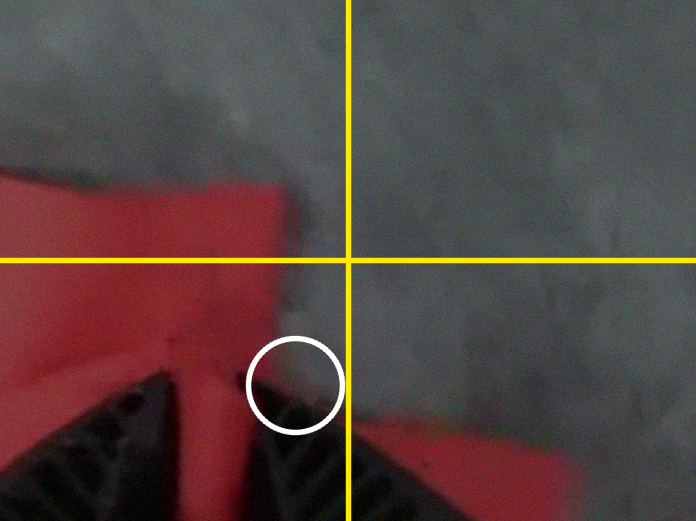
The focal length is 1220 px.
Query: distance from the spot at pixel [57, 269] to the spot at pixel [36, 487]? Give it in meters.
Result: 0.054 m
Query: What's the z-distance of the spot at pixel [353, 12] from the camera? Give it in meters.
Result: 0.167 m
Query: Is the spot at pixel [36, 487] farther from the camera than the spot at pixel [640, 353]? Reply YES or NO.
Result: NO
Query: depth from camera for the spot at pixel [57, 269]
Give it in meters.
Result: 0.161 m
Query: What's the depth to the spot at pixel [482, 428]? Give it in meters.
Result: 0.179 m
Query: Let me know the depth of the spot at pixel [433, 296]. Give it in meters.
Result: 0.175 m
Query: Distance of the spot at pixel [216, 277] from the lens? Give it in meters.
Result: 0.165 m
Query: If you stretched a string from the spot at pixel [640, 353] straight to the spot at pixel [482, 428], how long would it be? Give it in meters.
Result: 0.025 m
